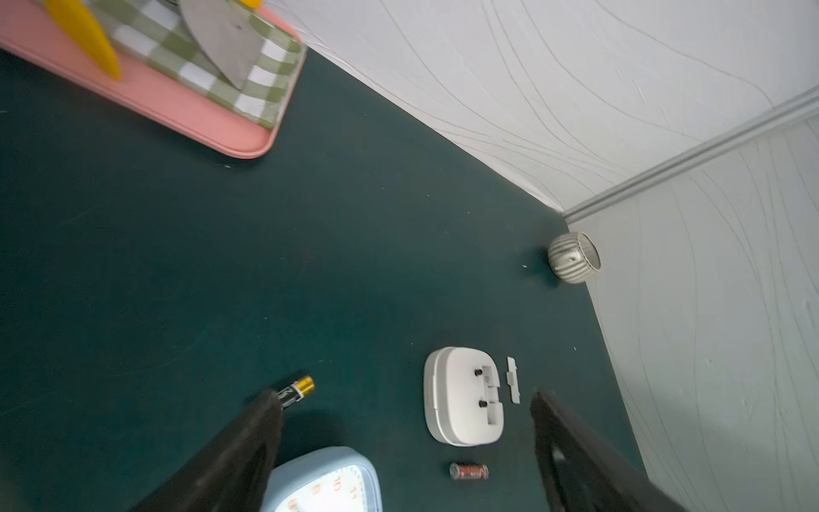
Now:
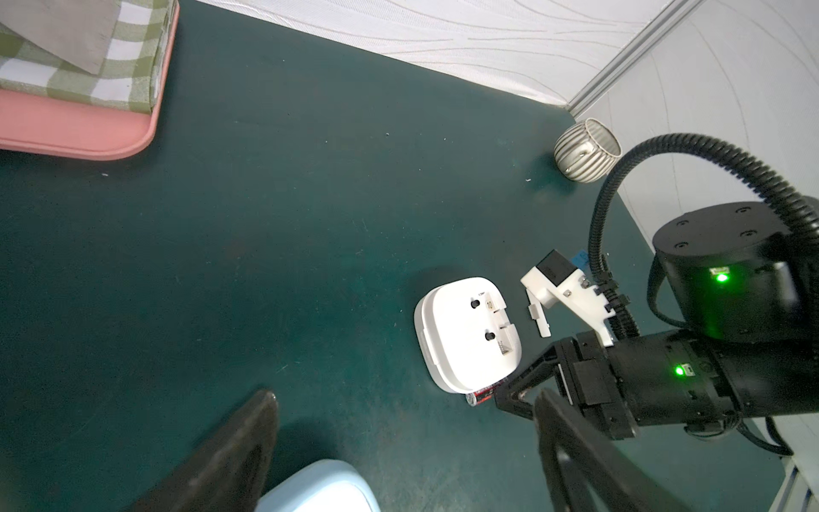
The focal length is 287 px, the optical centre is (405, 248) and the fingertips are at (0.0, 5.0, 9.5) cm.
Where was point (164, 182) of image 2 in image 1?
[266, 185]
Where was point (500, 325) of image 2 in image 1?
[492, 400]
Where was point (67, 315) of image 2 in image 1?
[181, 268]
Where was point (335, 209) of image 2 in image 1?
[378, 244]
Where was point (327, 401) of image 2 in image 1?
[345, 400]
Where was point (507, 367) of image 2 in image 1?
[490, 436]
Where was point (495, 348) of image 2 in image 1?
[483, 416]
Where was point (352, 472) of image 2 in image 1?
[364, 460]
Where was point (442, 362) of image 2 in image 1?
[441, 409]
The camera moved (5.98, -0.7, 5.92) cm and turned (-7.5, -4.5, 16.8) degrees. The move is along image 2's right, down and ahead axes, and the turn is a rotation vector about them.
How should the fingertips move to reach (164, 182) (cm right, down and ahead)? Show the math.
Match in image 1: (266, 185)
Lens distortion: small
Without the rotation = (266, 185) rotated by (7.5, 4.5, -16.8) degrees = (272, 188)
Disparity in x = 272 − 164 = 108 px
Pixels from centre = 272 − 405 = -133 px
Depth = (focal length × move right − pixels from centre × move ahead) / disparity = (287 × 5.98 − (-133) × 5.92) / 108 = (1716.26 − (-787.36)) / 108 = 2503.62 / 108 = 23.2 cm
Right of the camera ≈ -19.6 cm
Down from the camera ≈ -5.0 cm
From the fingertips = (right, down, depth) − fingertips = (-19.6, -5.0, 23.2) − (0.0, 5.0, 9.5) = (-19.6, -10.0, 13.7) cm
Would the fingertips close on that exact spot? no
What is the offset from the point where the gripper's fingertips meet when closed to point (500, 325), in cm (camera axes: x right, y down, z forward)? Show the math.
Match in image 1: (492, 400)
Lens distortion: small, but non-square pixels can throw off triangulation
Depth by eye ≈ 27.0 cm
Right of the camera ≈ 9.0 cm
Down from the camera ≈ 6.8 cm
From the fingertips = (right, down, depth) − fingertips = (9.0, 6.8, 27.0) − (0.0, 5.0, 9.5) = (9.0, 1.8, 17.5) cm
Would the fingertips close on that exact spot? no
